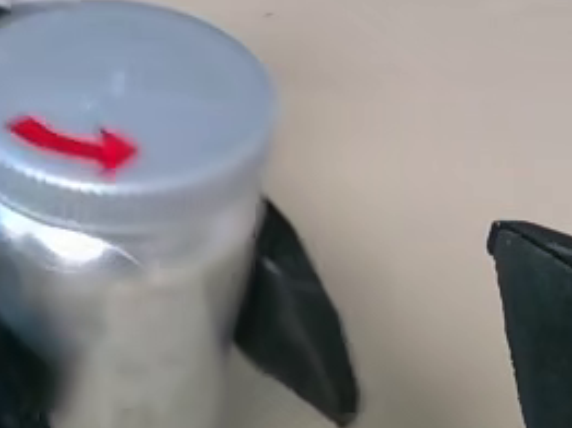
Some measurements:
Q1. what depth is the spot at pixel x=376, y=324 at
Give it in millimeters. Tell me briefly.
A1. Close to 321mm.

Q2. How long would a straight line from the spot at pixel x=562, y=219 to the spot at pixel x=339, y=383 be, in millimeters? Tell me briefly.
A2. They're about 218mm apart.

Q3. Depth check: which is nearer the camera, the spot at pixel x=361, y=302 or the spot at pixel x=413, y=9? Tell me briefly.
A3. That would be the spot at pixel x=361, y=302.

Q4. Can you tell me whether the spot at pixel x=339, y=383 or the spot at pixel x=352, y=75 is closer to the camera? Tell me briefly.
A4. The spot at pixel x=339, y=383, it seems.

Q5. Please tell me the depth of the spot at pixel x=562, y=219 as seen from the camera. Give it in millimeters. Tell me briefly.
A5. The depth is 368mm.

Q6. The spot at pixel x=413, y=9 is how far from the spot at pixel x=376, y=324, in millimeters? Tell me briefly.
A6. 245mm

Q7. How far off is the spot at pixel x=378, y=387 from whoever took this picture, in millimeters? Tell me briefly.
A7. Estimated at 299mm.

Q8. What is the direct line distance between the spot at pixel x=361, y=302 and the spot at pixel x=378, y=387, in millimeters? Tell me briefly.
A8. They're about 40mm apart.

